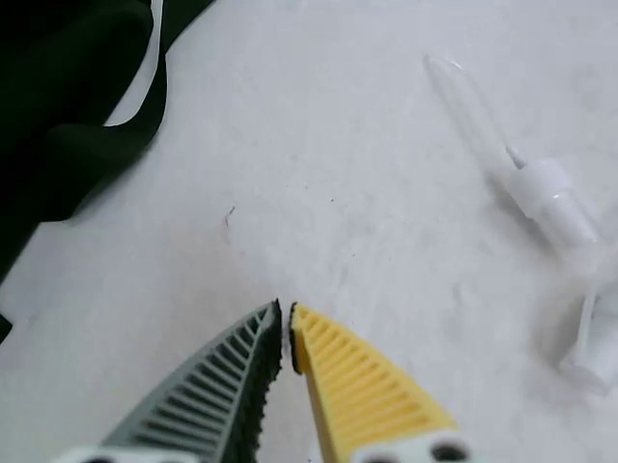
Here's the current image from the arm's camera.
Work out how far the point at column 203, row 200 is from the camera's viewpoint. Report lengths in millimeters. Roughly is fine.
254 mm.
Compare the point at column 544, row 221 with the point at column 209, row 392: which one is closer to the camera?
The point at column 209, row 392.
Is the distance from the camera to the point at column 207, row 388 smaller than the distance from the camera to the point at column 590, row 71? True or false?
True.
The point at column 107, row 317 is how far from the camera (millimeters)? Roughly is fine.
229 mm.
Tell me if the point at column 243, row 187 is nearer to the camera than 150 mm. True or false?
False.
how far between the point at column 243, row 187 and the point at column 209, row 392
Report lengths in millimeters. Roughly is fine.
170 mm.
